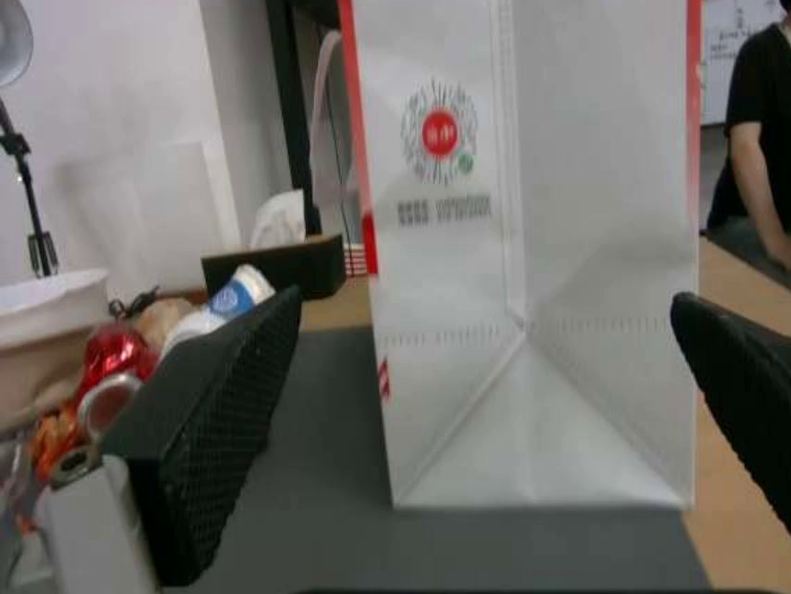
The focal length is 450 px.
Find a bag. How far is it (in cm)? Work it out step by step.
Position in the image: (528, 253)
Edge pixels: (374, 230), (696, 225)
Span in the image = √((696 − 374)² + (230 − 225)²) = 322 px
Actual span ≈ 18.1 cm
Depth = focal length × actual span / span in the image = 450 × 18.1 / 322 = 25.3 cm
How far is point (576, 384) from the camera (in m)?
0.278
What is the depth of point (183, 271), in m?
0.879
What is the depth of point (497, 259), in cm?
26.7
